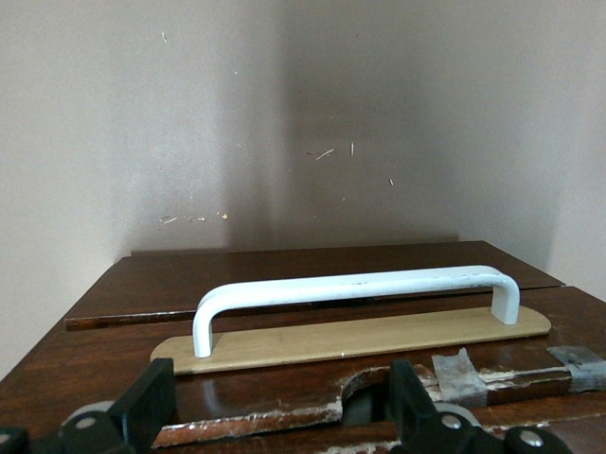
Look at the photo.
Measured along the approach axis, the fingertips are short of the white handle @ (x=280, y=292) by one centimetre.
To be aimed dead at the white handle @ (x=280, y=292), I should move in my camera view up.
